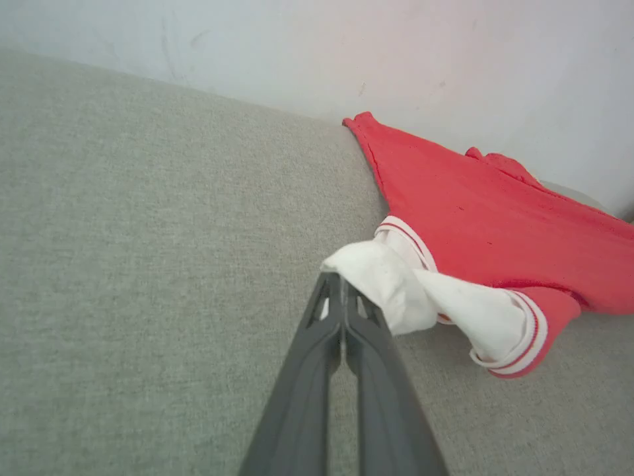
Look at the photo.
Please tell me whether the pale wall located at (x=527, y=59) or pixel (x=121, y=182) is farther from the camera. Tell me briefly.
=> The pale wall located at (x=527, y=59), by depth.
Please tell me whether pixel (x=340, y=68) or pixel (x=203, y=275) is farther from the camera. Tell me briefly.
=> Pixel (x=340, y=68), by depth.
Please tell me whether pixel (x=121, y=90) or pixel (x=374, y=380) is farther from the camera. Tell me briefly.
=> Pixel (x=121, y=90), by depth.
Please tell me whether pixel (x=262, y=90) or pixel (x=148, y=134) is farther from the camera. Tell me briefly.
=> Pixel (x=262, y=90), by depth.
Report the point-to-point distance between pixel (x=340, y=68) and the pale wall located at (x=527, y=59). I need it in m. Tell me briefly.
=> About 0.306 metres, straight-line.
